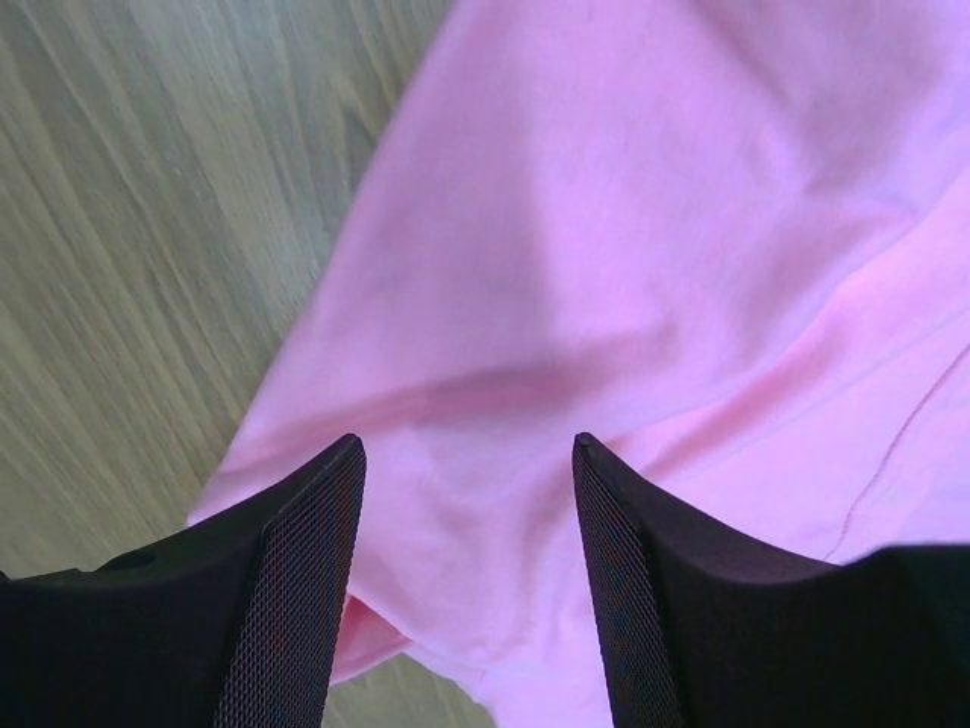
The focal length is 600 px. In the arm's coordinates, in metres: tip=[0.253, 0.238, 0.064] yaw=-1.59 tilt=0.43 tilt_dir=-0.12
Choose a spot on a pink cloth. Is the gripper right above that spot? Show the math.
Pink cloth: pixel (658, 226)
Where the gripper would land: (462, 367)
Offset right in the image ≈ 0.058 m
Offset up in the image ≈ 0.044 m
Image right, in the arm's axes = (cos(yaw), sin(yaw)) = (cos(-1.59), sin(-1.59)) = (-0.019, -1.000)
Image up, in the arm's axes = (-sin(yaw), cos(yaw)) = (1.000, -0.019)
Move = offset right * image right + offset up * image up = 0.058 * (-0.019, -1.000) + 0.044 * (1.000, -0.019) = (0.043, -0.059) m
New position = tip + move = (0.253, 0.238) + (0.043, -0.059) = (0.296, 0.179) m
Distance to move = sqrt(0.043^2 + (-0.059)^2) = 0.073 m
Lined up (within 0.02 m)? 0.073 >= 0.02, so no
